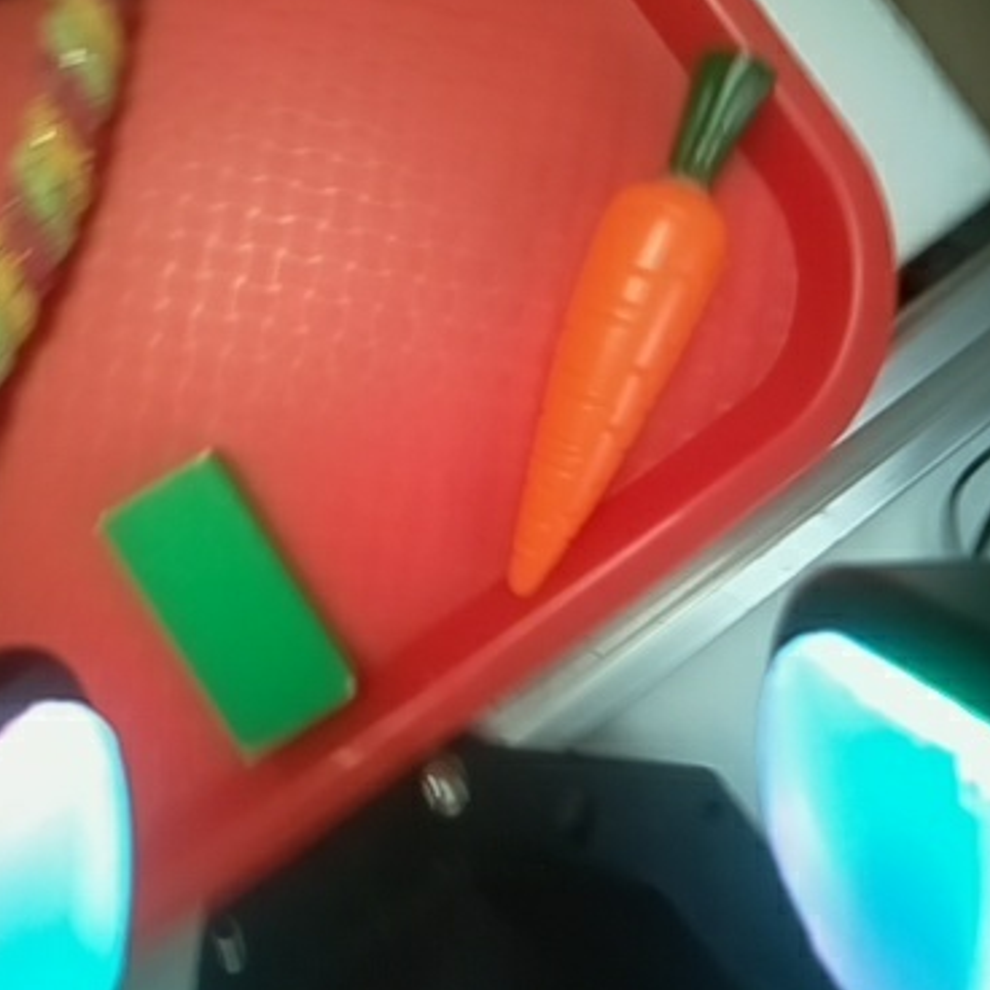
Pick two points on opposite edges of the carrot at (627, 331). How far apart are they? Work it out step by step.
Real span ~ 13.0 cm
Edges: (527, 592), (736, 49)
Span in the image = sqrt((736 - 527)**2 + (592 - 49)**2) = 582 px
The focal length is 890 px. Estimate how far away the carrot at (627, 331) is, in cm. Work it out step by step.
Distance = focal length * real span / span in the image = 890 * 13.0 / 582 = 19.9 cm
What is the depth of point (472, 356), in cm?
21.1
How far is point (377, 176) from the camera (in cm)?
21.2
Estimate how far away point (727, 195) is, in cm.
21.6
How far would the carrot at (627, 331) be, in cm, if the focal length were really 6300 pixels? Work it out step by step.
Distance = focal length * real span / span in the image = 6300 * 13.0 / 582 = 140.7 cm
